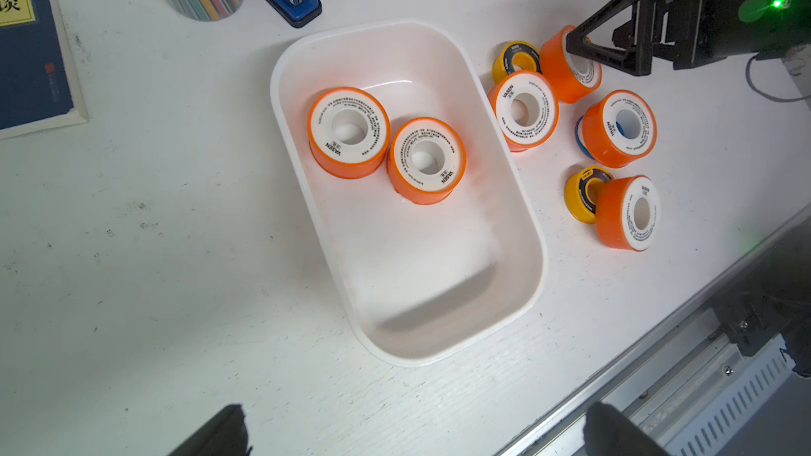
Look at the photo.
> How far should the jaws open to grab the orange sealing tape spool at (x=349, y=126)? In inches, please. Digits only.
3
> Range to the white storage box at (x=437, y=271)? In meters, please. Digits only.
0.31
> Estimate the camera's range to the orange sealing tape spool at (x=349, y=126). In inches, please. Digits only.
12
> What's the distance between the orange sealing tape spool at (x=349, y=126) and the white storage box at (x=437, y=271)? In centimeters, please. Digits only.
14
